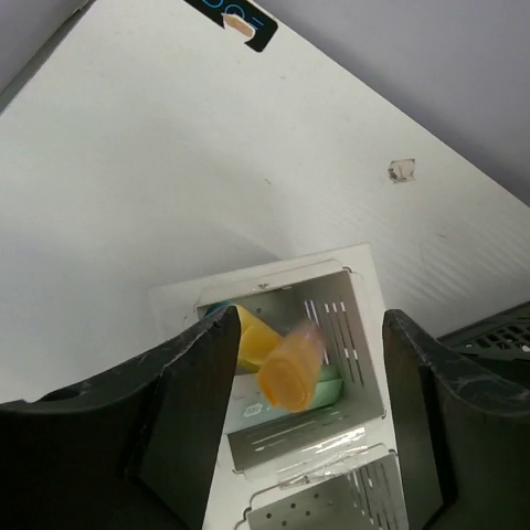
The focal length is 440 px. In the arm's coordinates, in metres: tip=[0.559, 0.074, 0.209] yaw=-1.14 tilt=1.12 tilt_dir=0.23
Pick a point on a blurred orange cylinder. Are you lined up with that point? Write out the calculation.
Blurred orange cylinder: pixel (287, 372)
Spot straight below the gripper: (270, 326)
Offset right in the picture ≈ 0.002 m
Offset up in the picture ≈ -0.019 m
Picture right, in the arm's axes = (cos(yaw), sin(yaw)) = (cos(-1.14), sin(-1.14)) = (0.418, -0.909)
Picture up, in the arm's axes = (-sin(yaw), cos(yaw)) = (0.909, 0.418)
Move = offset right × picture right + offset up × picture up = 0.002 × (0.418, -0.909) + (-0.019) × (0.909, 0.418) = (-0.016, -0.010) m
New position = tip + move = (0.559, 0.074) + (-0.016, -0.010) = (0.543, 0.064) m
Length of the move = √((-0.016)² + (-0.010)²) = 0.019 m
Lined up (within 0.02 m)? 0.019 < 0.02, so yes
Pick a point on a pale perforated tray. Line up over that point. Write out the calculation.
Pale perforated tray: pixel (350, 330)
Spot straight below the gripper: (270, 326)
Offset right in the picture ≈ 0.045 m
Offset up in the picture ≈ 0.000 m
Picture right, in the arm's axes = (cos(yaw), sin(yaw)) = (cos(-1.14), sin(-1.14)) = (0.418, -0.909)
Picture up, in the arm's axes = (-sin(yaw), cos(yaw)) = (0.909, 0.418)
Move = offset right × picture right + offset up × picture up = 0.045 × (0.418, -0.909) + 0.000 × (0.909, 0.418) = (0.019, -0.041) m
New position = tip + move = (0.559, 0.074) + (0.019, -0.041) = (0.578, 0.033) m
Length of the move = √(0.019² + (-0.041)²) = 0.045 m
Lined up before the move (within 0.02 m)? 0.045 ≥ 0.02, so no
